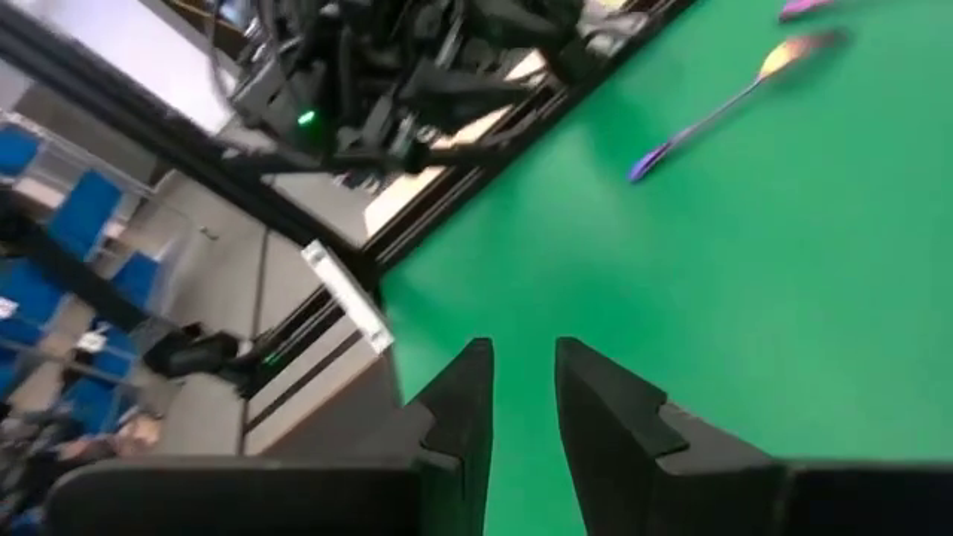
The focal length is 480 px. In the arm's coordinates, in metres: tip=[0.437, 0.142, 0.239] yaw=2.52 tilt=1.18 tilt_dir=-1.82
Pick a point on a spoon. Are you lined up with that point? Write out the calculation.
Spoon: pixel (798, 46)
Spot straight below the gripper: (803, 525)
Offset right in the image ≈ 0.125 m
Offset up in the image ≈ 0.329 m
Image right, in the arm's axes = (cos(yaw), sin(yaw)) = (cos(2.52), sin(2.52)) = (-0.813, 0.582)
Image up, in the arm's axes = (-sin(yaw), cos(yaw)) = (-0.582, -0.813)
Move = offset right × image right + offset up × image up = 0.125 × (-0.813, 0.582) + 0.329 × (-0.582, -0.813) = (-0.293, -0.195) m
New position = tip + move = (0.437, 0.142) + (-0.293, -0.195) = (0.144, -0.053) m
Length of the move = √((-0.293)² + (-0.195)²) = 0.352 m
Lined up (within 0.02 m)? 0.352 ≥ 0.02, so no
